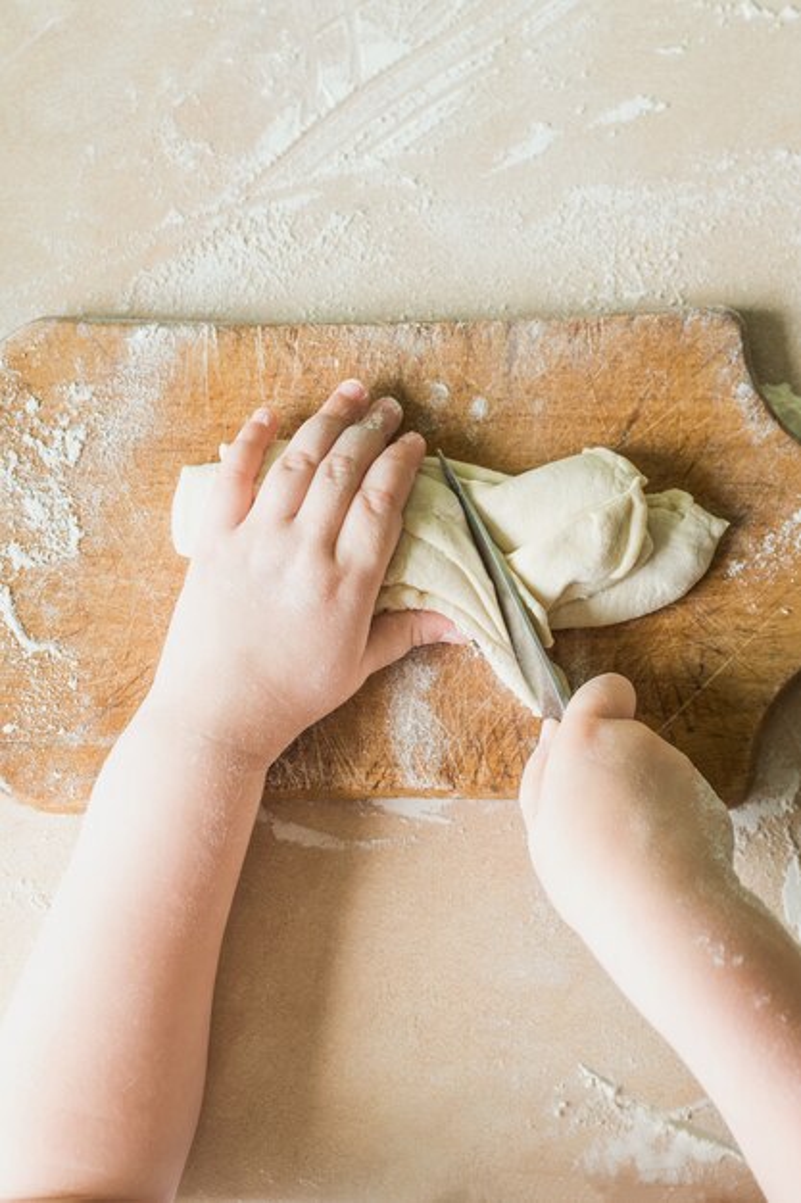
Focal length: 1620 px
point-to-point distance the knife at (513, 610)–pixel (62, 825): 8 inches.
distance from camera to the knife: 22 inches.
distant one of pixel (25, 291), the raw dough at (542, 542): Pixel (25, 291).
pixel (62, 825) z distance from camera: 24 inches.
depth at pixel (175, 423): 23 inches.
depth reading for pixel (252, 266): 25 inches.
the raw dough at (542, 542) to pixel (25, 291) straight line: 9 inches.
